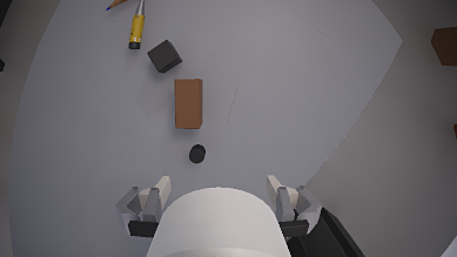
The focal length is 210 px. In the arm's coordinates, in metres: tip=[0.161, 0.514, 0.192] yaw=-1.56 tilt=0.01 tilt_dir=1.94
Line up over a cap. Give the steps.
Cap: at (197, 154)
Where the gripper would land: (219, 139)
Error right in the picture ≈ -0.030 m
Error up in the picture ≈ -0.016 m
Picture right, in the arm's axes = (cos(yaw), sin(yaw)) = (cos(-1.56), sin(-1.56)) = (0.011, -1.000)
Picture up, in the arm's axes = (-sin(yaw), cos(yaw)) = (1.000, 0.011)
Move = error right · picture right + error up · picture up = -0.030 · (0.011, -1.000) + (-0.016) · (1.000, 0.011) = (-0.016, 0.030) m
New position = tip + move = (0.161, 0.514) + (-0.016, 0.030) = (0.145, 0.544) m
Length of the move = √((-0.016)² + 0.030²) = 0.034 m
Lined up before the move (within 0.02 m)? 0.034 ≥ 0.02, so no
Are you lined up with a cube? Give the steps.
Cube: at (165, 56)
Where the gripper would land: (219, 139)
Error right in the picture ≈ -0.068 m
Error up in the picture ≈ 0.119 m
Picture right, in the arm's axes = (cos(yaw), sin(yaw)) = (cos(-1.56), sin(-1.56)) = (0.011, -1.000)
Picture up, in the arm's axes = (-sin(yaw), cos(yaw)) = (1.000, 0.011)
Move = error right · picture right + error up · picture up = -0.068 · (0.011, -1.000) + 0.119 · (1.000, 0.011) = (0.118, 0.069) m
New position = tip + move = (0.161, 0.514) + (0.118, 0.069) = (0.279, 0.583) m
Length of the move = √(0.118² + 0.069²) = 0.137 m
Lined up (within 0.02 m)? 0.137 ≥ 0.02, so no
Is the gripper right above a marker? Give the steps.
Marker: at (138, 26)
Where the gripper would land: (219, 139)
Error right in the picture ≈ -0.112 m
Error up in the picture ≈ 0.170 m
Picture right, in the arm's axes = (cos(yaw), sin(yaw)) = (cos(-1.56), sin(-1.56)) = (0.011, -1.000)
Picture up, in the arm's axes = (-sin(yaw), cos(yaw)) = (1.000, 0.011)
Move = error right · picture right + error up · picture up = -0.112 · (0.011, -1.000) + 0.170 · (1.000, 0.011) = (0.169, 0.114) m
New position = tip + move = (0.161, 0.514) + (0.169, 0.114) = (0.330, 0.628) m
Length of the move = √(0.169² + 0.114²) = 0.204 m
Lined up (within 0.02 m)? 0.204 ≥ 0.02, so no
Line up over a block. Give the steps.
Block: at (188, 103)
Where the gripper would land: (219, 139)
Error right in the picture ≈ -0.037 m
Error up in the picture ≈ 0.056 m
Picture right, in the arm's axes = (cos(yaw), sin(yaw)) = (cos(-1.56), sin(-1.56)) = (0.011, -1.000)
Picture up, in the arm's axes = (-sin(yaw), cos(yaw)) = (1.000, 0.011)
Move = error right · picture right + error up · picture up = -0.037 · (0.011, -1.000) + 0.056 · (1.000, 0.011) = (0.056, 0.038) m
New position = tip + move = (0.161, 0.514) + (0.056, 0.038) = (0.217, 0.552) m
Length of the move = √(0.056² + 0.038²) = 0.068 m
Lined up before the move (within 0.02 m)? 0.068 ≥ 0.02, so no
